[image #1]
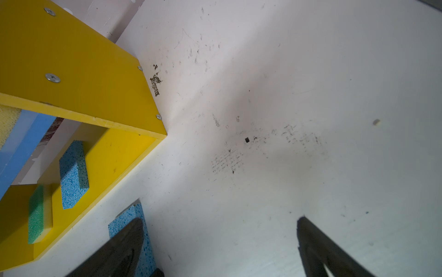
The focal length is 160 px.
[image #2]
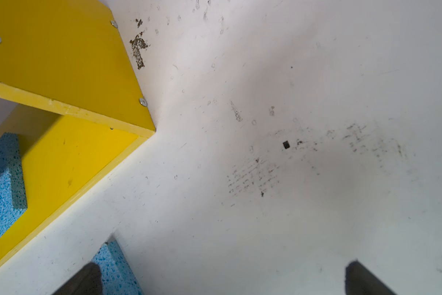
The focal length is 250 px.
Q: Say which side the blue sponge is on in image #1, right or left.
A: left
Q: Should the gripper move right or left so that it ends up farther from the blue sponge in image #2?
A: right
